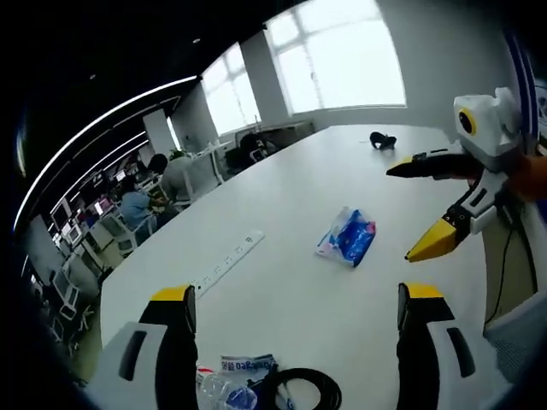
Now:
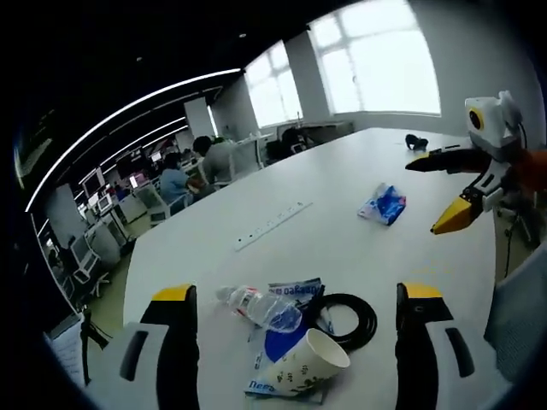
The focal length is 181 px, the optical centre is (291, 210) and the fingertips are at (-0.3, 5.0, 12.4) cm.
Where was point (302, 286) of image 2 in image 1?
[254, 362]
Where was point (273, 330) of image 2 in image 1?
[232, 406]
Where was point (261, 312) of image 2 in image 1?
[214, 394]
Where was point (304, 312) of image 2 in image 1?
[259, 392]
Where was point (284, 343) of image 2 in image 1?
out of view
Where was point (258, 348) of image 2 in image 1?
out of view
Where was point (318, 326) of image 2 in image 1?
[276, 406]
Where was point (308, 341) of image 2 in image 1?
out of view
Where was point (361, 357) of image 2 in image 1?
out of view
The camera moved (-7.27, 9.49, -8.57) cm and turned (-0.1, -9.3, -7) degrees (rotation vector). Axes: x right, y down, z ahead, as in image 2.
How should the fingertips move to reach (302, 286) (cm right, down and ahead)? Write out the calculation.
Match in image 1: (254, 362)
Lens distortion: too large to triangulate
Estimated depth ≈ 29.8 cm
Right of the camera ≈ 2.0 cm
Down from the camera ≈ 13.3 cm
Offset = (right, down, depth) − fingertips = (2.0, 13.3, 29.8) − (-0.3, 5.0, 12.4) = (2.3, 8.3, 17.4) cm
Would closing now pinch that exact spot? no
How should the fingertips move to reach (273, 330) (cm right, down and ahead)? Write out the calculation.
Match in image 1: (232, 406)
Lens distortion: too large to triangulate
Estimated depth ≈ 23.5 cm
Right of the camera ≈ -2.9 cm
Down from the camera ≈ 18.6 cm
Offset = (right, down, depth) − fingertips = (-2.9, 18.6, 23.5) − (-0.3, 5.0, 12.4) = (-2.6, 13.6, 11.1) cm
Would closing now pinch that exact spot? no
